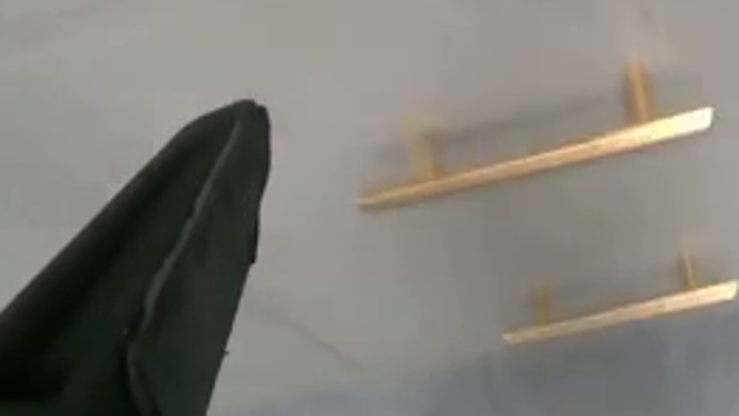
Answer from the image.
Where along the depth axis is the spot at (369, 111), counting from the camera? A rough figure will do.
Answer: roughly 45 cm
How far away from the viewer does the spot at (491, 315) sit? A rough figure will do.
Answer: roughly 71 cm
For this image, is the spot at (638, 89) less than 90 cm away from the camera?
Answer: yes
